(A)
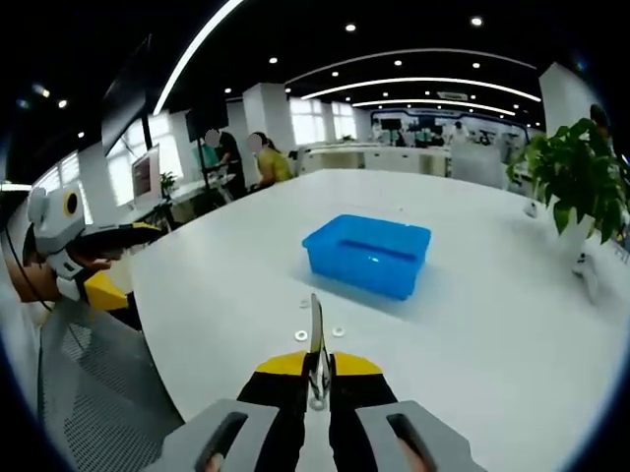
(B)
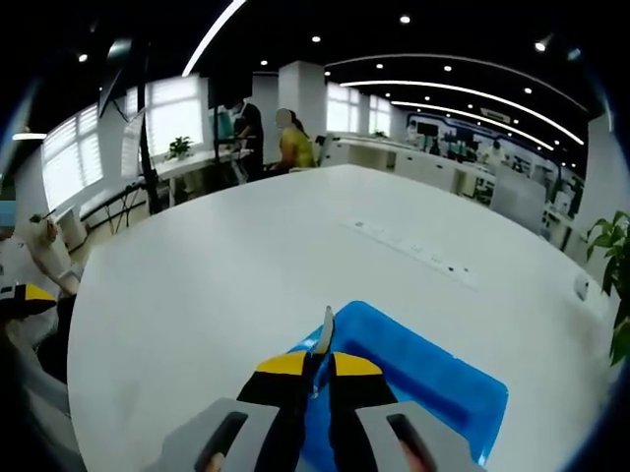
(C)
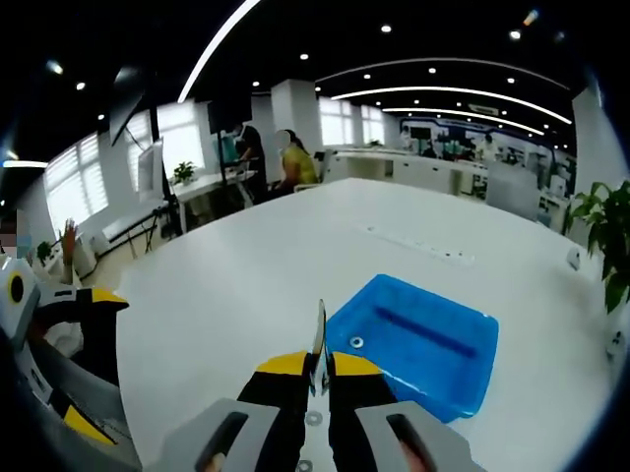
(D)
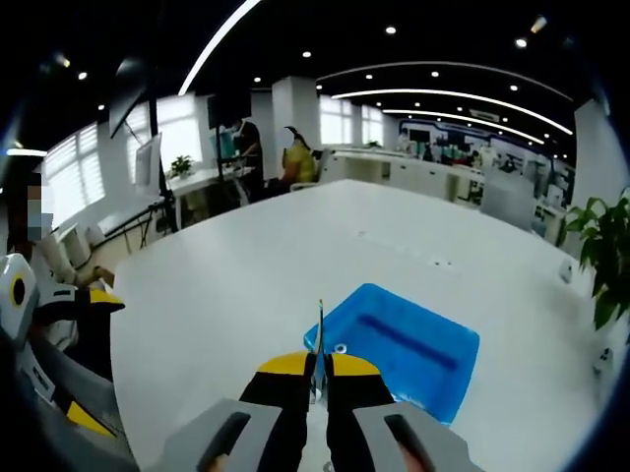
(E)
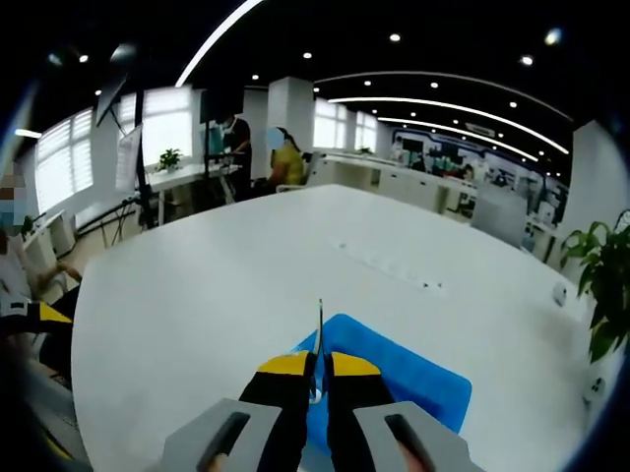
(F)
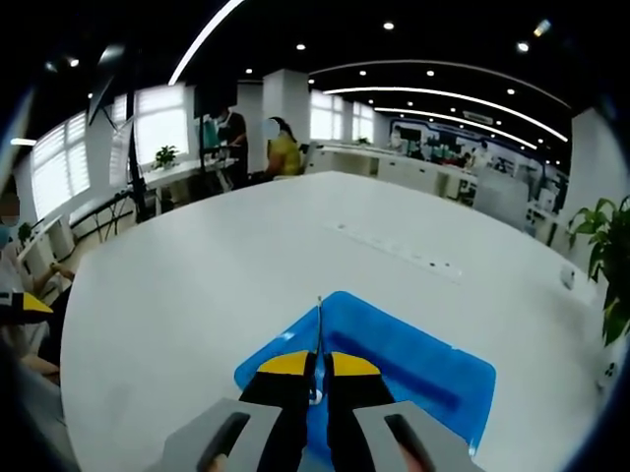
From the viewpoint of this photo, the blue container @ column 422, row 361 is 146 millimetres away.
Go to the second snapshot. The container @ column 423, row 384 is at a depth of 138 millimetres.
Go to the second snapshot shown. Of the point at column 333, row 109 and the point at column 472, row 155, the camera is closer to the point at column 472, row 155.
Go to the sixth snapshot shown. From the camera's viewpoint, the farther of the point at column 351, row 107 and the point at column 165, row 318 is the point at column 351, row 107.
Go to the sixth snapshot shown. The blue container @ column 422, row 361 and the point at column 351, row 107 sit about 6284 millimetres from each other.
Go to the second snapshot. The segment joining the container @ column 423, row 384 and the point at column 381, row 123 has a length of 6518 millimetres.
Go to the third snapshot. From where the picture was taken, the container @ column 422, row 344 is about 206 millimetres away.
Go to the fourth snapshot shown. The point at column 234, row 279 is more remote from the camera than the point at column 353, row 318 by 104 millimetres.
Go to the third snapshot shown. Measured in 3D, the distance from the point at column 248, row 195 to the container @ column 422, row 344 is 2279 millimetres.
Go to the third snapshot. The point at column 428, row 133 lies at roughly 3900 millimetres from the camera.
